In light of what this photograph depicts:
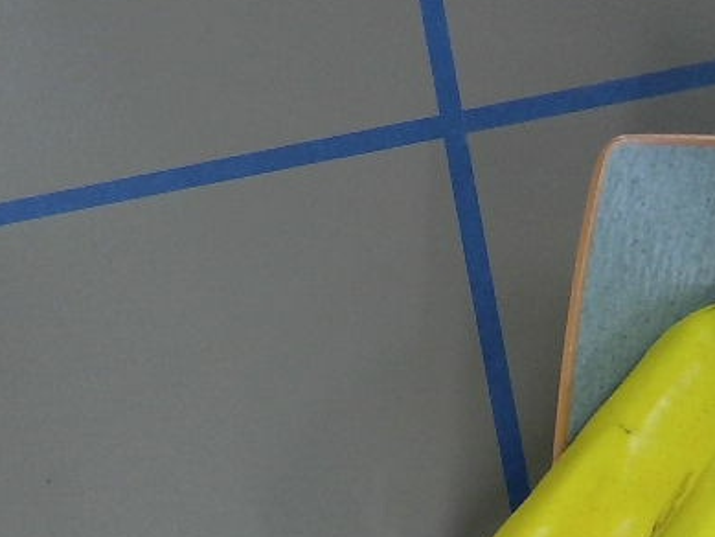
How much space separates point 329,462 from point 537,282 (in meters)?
0.124

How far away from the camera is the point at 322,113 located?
390 mm

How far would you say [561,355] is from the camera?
0.377m

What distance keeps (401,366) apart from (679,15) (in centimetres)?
19.6

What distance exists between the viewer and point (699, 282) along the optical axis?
1.083 feet

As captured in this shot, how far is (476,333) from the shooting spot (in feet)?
1.250

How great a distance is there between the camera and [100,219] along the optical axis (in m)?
0.396

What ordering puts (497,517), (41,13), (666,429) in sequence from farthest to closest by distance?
(41,13)
(497,517)
(666,429)

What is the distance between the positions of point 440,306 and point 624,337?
0.290 ft

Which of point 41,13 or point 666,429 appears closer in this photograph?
point 666,429

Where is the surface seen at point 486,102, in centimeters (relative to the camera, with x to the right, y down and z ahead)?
(5.7, -7.4, 38.5)

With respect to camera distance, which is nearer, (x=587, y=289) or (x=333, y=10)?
(x=587, y=289)

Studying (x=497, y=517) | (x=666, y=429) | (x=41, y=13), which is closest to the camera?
(x=666, y=429)

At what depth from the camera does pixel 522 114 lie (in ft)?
1.257

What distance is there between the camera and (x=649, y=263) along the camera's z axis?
0.322 m

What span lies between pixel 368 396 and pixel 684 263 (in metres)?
0.145

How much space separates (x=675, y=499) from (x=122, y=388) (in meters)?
0.241

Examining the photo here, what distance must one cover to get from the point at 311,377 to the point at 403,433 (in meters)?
0.048

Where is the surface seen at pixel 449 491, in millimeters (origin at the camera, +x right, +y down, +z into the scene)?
(41, 100, 379)

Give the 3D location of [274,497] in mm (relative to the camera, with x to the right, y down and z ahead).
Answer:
(-38, 105, 385)

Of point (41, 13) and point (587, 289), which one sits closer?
point (587, 289)

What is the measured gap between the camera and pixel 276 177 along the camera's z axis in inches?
15.36

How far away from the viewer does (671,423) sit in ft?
0.984
